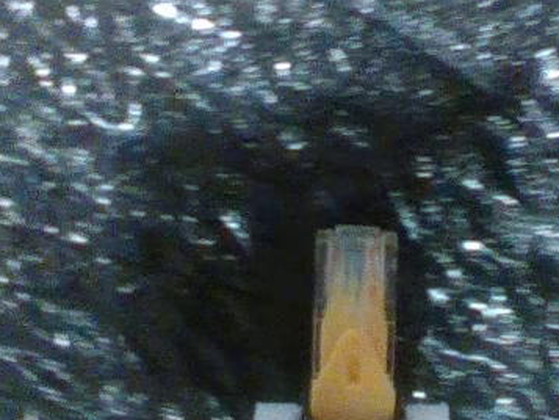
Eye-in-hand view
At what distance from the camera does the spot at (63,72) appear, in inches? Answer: The camera is separated from the spot at (63,72) by 5.4 in.
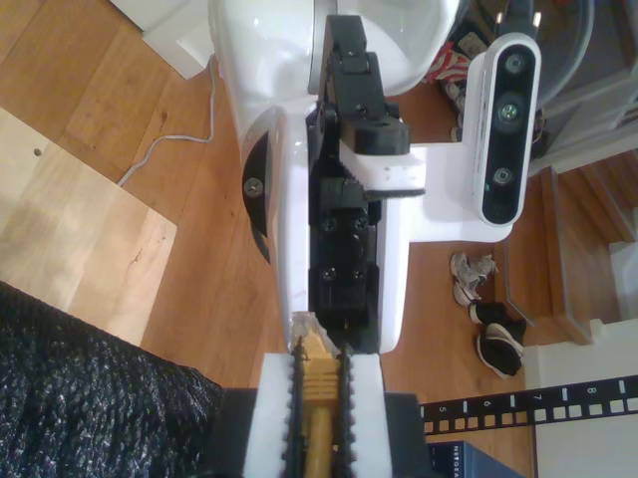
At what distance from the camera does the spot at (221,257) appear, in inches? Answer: The camera is separated from the spot at (221,257) by 71.8 in.
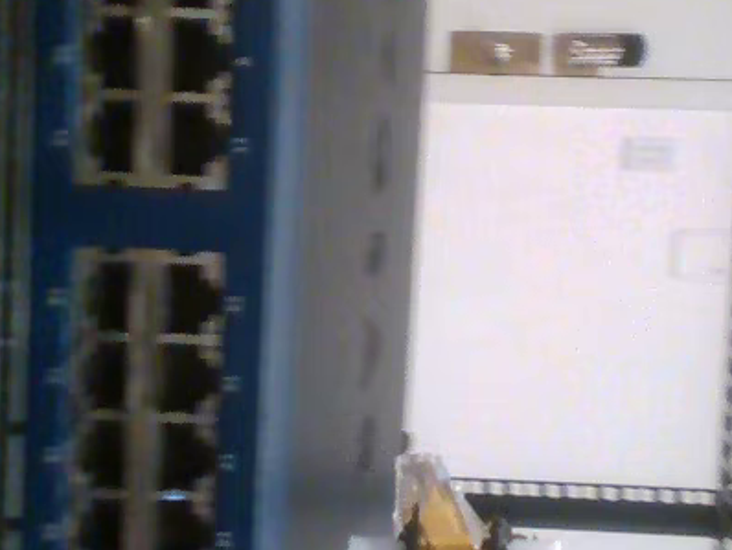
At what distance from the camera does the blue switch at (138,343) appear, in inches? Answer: The camera is separated from the blue switch at (138,343) by 7.9 in.
